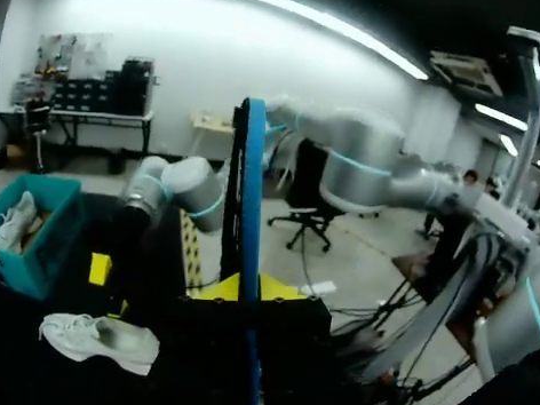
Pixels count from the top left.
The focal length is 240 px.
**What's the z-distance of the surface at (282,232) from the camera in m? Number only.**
2.44

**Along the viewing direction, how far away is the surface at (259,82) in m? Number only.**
2.94

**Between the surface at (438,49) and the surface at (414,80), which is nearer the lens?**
surface at (438,49)

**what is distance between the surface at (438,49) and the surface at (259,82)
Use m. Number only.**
2.68

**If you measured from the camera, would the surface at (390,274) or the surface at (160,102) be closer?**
surface at (390,274)

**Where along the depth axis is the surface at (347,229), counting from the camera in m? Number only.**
2.85

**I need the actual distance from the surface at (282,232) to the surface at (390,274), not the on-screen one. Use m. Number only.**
1.25

